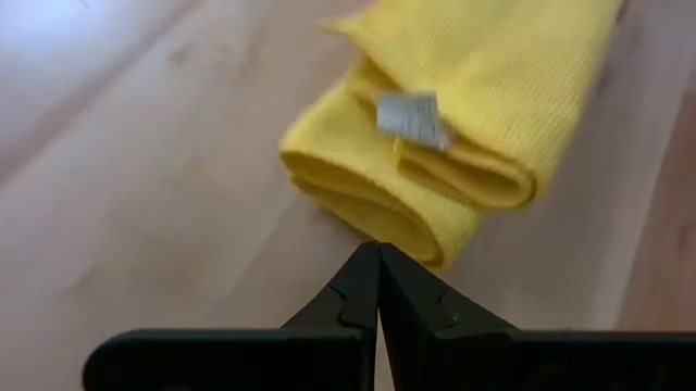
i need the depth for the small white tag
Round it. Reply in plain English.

From where the picture was taken, the small white tag is about 4 inches away.

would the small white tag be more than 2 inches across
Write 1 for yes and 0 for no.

0

